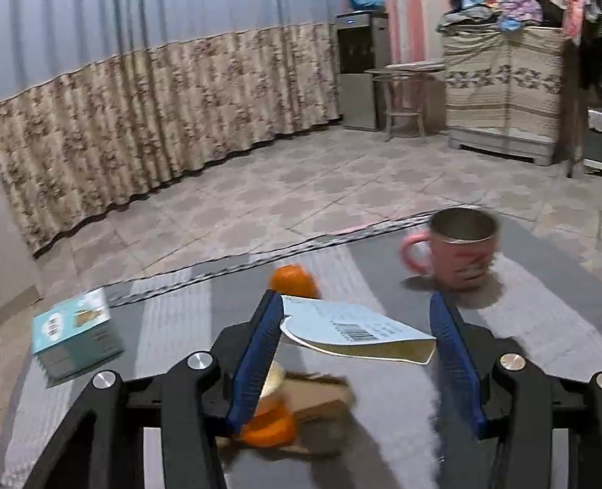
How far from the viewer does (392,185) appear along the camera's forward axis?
5.570 feet

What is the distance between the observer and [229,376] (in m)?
0.075

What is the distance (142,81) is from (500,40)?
2.187 meters

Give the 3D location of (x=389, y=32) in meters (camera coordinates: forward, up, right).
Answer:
(2.362, 1.764, 0.686)

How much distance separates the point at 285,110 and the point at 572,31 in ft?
7.152

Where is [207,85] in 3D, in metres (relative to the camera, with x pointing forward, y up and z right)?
(2.149, 1.093, -0.699)

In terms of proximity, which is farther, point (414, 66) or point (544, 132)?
point (414, 66)

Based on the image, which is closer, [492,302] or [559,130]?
[492,302]

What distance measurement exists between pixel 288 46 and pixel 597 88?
223.6cm

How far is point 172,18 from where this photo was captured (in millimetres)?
1758

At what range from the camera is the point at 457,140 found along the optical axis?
6.622 ft

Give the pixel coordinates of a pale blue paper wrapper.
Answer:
(355, 331)

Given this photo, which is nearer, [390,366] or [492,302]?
[390,366]

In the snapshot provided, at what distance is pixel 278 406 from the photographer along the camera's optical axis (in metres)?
0.238

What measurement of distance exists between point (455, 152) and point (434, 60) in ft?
2.875

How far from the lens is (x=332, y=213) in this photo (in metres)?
1.546

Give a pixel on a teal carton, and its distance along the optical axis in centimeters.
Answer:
(76,335), 28.7 centimeters

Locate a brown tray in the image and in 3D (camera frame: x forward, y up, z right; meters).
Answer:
(322, 402), at (0.247, -0.125, 0.013)

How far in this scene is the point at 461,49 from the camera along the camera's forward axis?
65.16 inches

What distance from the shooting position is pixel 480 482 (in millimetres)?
151

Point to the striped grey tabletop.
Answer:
(546,325)
